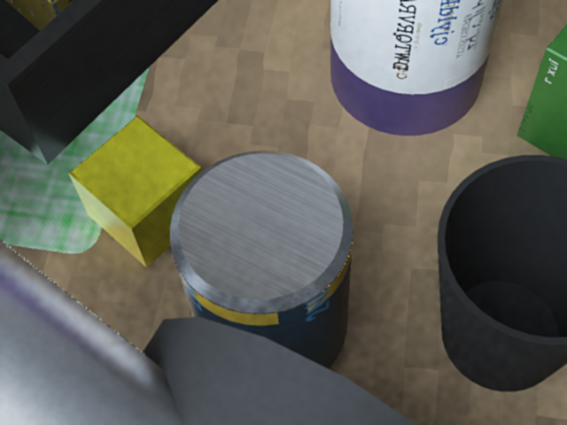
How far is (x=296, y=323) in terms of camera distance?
36.9cm

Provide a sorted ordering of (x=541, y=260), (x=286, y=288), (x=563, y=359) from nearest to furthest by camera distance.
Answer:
(x=286, y=288) < (x=563, y=359) < (x=541, y=260)

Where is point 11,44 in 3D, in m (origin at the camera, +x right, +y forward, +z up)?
(-0.164, 0.553, 0.101)

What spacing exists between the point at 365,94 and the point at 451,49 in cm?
6.1

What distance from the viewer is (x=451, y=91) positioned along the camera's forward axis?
485mm

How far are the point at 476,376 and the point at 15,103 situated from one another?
264 millimetres

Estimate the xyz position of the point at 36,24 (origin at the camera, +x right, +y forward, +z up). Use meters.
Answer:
(-0.148, 0.552, 0.113)

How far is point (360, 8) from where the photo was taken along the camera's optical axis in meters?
0.440

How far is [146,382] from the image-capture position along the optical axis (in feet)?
0.735

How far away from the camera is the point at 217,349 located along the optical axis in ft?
0.760

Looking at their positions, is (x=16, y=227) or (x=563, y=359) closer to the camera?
(x=563, y=359)

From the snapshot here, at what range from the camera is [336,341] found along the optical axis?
0.426 metres

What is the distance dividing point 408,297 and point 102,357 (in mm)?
272

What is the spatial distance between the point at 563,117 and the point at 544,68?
32 millimetres

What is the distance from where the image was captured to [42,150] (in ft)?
1.648

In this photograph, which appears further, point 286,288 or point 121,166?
point 121,166

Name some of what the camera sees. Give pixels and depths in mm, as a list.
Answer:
- can (267, 251): 361 mm

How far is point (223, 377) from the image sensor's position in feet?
0.738
